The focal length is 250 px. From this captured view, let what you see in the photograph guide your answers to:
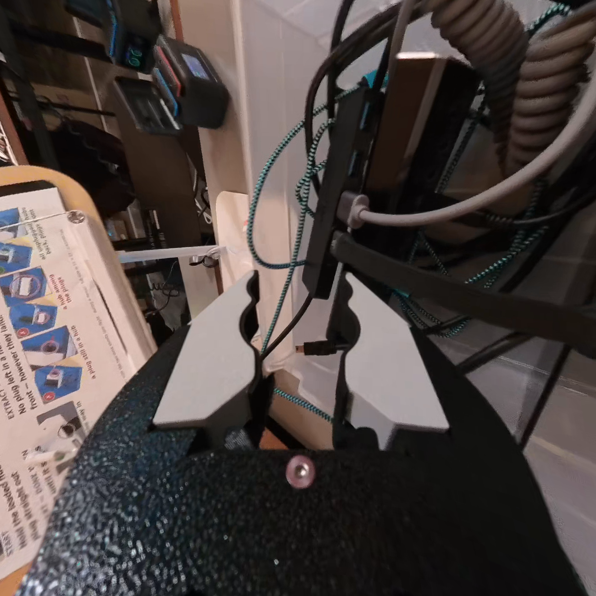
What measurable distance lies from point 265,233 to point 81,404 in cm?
20.9

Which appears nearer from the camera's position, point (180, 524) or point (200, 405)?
point (180, 524)

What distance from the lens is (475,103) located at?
5.52 inches

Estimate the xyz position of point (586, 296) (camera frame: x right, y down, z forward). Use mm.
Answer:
(151, -1, 131)

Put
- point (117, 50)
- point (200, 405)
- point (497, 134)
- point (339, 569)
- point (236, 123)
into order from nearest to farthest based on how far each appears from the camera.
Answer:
point (339, 569), point (200, 405), point (497, 134), point (236, 123), point (117, 50)

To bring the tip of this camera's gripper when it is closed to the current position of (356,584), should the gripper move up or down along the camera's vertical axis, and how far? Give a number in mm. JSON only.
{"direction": "down", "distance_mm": 58}

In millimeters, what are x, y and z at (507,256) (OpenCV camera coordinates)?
(108, -21, 129)

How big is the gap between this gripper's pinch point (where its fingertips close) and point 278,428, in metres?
0.383

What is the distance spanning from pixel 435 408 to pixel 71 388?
267 mm

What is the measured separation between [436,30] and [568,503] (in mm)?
243

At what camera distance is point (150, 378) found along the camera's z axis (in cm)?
7.3

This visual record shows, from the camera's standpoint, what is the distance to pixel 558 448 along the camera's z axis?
0.159 m

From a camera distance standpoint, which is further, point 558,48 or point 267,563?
point 558,48

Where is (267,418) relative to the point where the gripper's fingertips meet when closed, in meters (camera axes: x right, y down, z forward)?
(-0.056, 0.236, 0.307)

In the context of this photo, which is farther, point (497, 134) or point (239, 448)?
point (497, 134)

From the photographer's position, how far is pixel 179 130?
282 mm

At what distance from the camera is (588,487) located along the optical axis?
10.7cm

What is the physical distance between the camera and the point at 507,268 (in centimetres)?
15.0

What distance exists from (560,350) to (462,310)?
4.56 inches

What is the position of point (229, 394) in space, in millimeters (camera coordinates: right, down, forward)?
(-19, 26, 68)

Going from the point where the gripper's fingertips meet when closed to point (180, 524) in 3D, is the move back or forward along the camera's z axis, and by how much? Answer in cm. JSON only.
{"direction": "back", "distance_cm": 11.0}

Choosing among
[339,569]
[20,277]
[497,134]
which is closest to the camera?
[339,569]

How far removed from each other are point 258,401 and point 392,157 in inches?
4.63

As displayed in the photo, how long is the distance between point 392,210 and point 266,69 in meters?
0.096

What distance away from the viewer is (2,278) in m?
0.207

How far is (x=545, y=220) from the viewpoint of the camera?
0.109 m

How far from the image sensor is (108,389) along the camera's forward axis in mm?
214
